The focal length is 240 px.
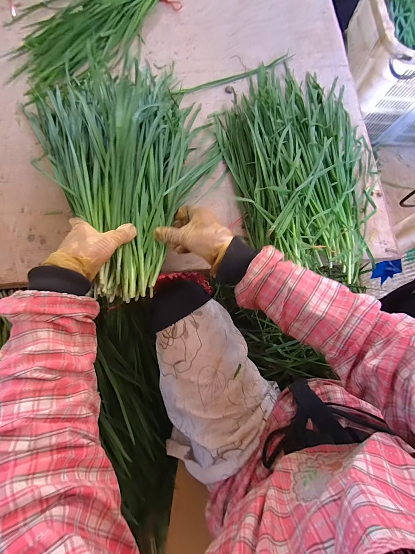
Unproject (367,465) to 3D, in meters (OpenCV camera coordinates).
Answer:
(0.125, 0.147, 0.190)

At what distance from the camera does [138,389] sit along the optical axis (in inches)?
21.67

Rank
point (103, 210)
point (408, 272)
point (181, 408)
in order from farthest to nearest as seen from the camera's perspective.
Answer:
1. point (408, 272)
2. point (181, 408)
3. point (103, 210)

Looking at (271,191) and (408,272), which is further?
(408,272)

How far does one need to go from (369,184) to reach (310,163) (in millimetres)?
146

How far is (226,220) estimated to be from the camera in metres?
0.474

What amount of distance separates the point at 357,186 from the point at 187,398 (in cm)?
51.0

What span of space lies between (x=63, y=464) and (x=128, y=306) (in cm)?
39.0

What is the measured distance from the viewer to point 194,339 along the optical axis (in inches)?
15.31

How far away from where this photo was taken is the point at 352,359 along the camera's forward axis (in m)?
0.284

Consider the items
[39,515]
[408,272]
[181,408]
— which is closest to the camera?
[39,515]

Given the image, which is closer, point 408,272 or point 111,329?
point 111,329

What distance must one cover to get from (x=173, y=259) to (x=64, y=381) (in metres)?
0.258

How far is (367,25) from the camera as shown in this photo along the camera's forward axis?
28.58 inches

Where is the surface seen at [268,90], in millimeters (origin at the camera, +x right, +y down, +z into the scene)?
(130, -399, 524)

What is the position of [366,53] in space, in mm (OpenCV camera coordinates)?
(488, -683, 747)

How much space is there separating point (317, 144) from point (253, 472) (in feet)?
1.904

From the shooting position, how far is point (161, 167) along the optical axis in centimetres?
43.2

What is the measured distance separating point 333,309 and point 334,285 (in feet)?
0.117

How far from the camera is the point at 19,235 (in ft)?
1.465

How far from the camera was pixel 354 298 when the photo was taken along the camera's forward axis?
28.8 cm

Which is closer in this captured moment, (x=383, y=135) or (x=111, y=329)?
(x=111, y=329)

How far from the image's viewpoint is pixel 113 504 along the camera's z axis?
0.724ft
